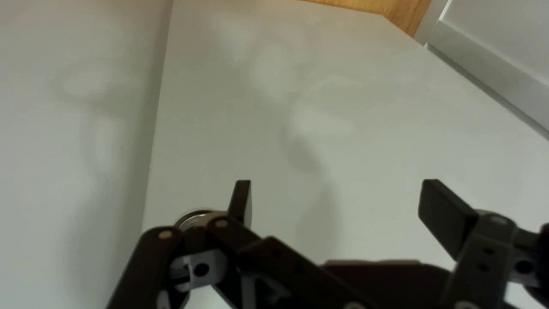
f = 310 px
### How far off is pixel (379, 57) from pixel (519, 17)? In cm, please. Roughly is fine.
43

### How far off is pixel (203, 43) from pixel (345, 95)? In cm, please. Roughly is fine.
31

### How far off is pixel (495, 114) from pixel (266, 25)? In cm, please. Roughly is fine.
57

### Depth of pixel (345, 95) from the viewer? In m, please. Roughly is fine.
0.60

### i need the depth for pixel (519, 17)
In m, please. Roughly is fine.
0.87

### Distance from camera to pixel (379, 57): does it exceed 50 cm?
Yes

